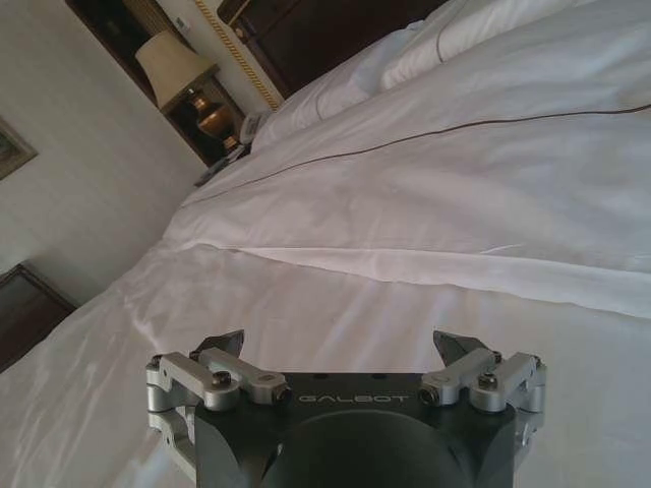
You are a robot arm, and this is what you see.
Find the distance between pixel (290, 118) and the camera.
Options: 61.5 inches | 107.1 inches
61.5 inches

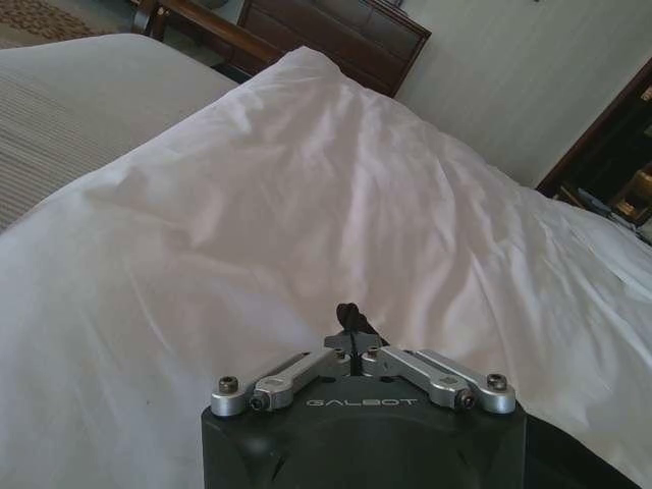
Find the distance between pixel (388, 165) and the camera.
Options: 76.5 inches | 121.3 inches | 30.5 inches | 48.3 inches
30.5 inches

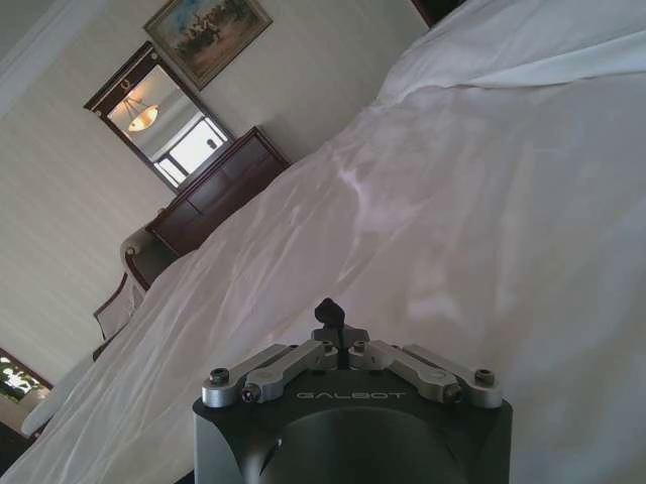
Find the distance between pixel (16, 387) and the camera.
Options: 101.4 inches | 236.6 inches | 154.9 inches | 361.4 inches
154.9 inches

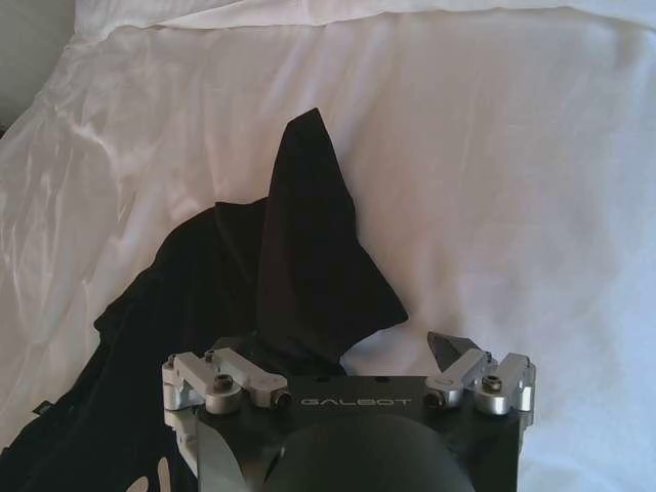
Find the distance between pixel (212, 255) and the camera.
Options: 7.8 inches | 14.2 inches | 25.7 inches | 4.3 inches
14.2 inches

